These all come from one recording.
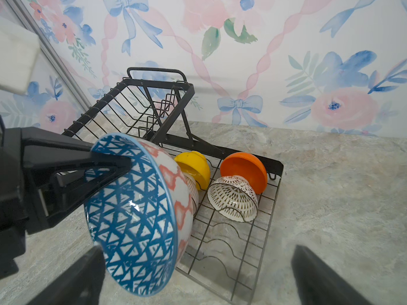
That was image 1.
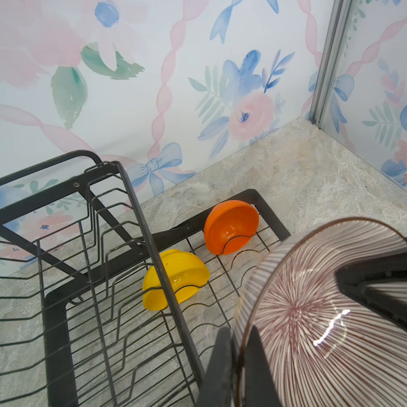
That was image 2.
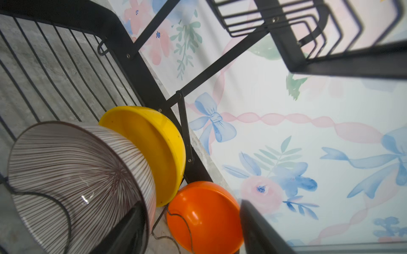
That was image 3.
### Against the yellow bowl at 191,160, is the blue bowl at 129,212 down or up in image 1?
Down

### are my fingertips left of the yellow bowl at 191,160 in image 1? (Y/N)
N

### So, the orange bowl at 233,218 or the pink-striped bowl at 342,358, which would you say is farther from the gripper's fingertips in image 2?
The orange bowl

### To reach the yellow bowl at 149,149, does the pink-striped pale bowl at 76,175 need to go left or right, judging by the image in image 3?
Right

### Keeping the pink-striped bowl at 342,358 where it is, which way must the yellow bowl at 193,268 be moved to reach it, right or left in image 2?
Right

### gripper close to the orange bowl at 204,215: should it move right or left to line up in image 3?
Right

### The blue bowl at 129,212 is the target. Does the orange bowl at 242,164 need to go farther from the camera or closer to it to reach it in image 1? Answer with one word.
Closer

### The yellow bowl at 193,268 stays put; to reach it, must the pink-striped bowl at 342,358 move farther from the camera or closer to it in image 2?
Farther

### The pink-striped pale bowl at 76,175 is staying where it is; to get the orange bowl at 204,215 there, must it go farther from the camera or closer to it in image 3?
Closer

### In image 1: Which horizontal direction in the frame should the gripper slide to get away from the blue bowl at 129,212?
Right

